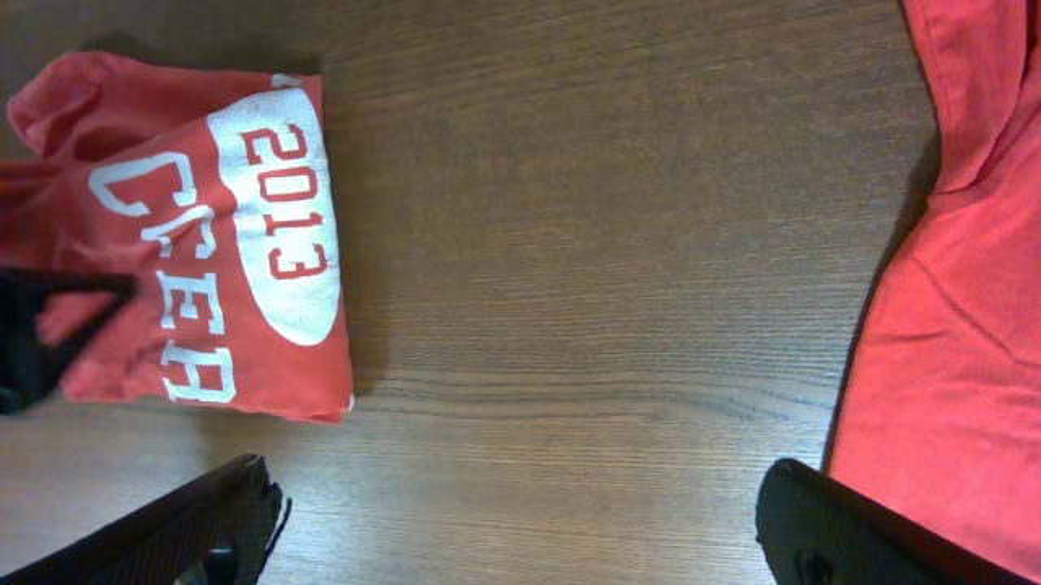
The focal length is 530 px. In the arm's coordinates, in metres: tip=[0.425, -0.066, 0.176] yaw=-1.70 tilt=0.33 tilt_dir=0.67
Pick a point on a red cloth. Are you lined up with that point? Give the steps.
Red cloth: pixel (171, 194)
Where the gripper would land: (604, 291)
Error right in the picture: about -0.228 m
Error up in the picture: about 0.047 m
Picture right, in the arm's axes = (cos(yaw), sin(yaw)) = (cos(-1.70), sin(-1.70)) = (-0.129, -0.992)
Picture up, in the arm's axes = (-sin(yaw), cos(yaw)) = (0.992, -0.129)
Move = error right * picture right + error up * picture up = -0.228 * (-0.129, -0.992) + 0.047 * (0.992, -0.129) = (0.076, 0.220) m
Target = tip + move = (0.425, -0.066) + (0.076, 0.220) = (0.501, 0.154) m
Length of the move = sqrt(0.076^2 + 0.220^2) = 0.233 m
Lined up (within 0.02 m)? 0.233 >= 0.02, so no
